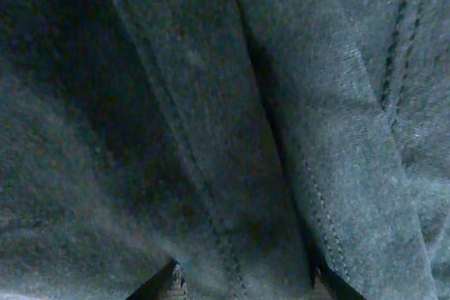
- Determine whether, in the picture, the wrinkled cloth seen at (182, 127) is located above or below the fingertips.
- Above
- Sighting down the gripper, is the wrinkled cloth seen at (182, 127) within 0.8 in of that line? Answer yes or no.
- No
